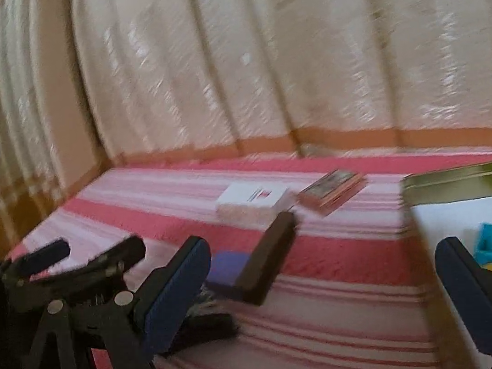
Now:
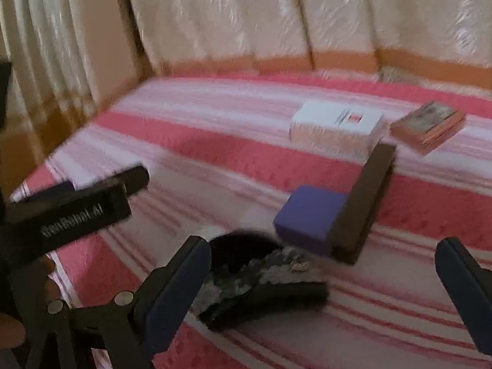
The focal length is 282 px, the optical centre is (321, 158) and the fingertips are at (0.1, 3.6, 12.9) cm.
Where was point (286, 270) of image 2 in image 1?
[203, 306]
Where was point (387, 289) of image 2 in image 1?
[286, 321]
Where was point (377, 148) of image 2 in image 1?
[278, 216]
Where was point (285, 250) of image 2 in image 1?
[203, 293]
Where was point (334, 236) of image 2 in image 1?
[240, 283]
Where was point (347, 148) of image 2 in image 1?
[260, 219]
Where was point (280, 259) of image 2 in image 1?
[199, 299]
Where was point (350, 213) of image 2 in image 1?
[251, 265]
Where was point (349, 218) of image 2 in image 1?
[250, 269]
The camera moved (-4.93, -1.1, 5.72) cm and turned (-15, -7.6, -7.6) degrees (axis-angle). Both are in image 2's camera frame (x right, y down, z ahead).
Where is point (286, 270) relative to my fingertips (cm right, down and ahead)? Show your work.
Match in image 1: (203, 306)
Lens distortion: too large to triangulate
Estimated depth ~ 13.0 cm
Right of the camera ~ -1.7 cm
Down from the camera ~ 5.5 cm
Offset = (right, down, depth) - fingertips = (-1.7, 5.5, 13.0) - (0.1, 3.6, 12.9) = (-1.8, 1.9, 0.1) cm
Is that point where the fingertips would close? no
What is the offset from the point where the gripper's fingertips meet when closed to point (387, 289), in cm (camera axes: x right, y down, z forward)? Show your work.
Match in image 1: (286, 321)
Lens distortion: too large to triangulate
Estimated depth ~ 14.4 cm
Right of the camera ~ 3.7 cm
Down from the camera ~ 7.4 cm
Offset = (right, down, depth) - fingertips = (3.7, 7.4, 14.4) - (0.1, 3.6, 12.9) = (3.6, 3.8, 1.5) cm
Is that point where the fingertips would close? no
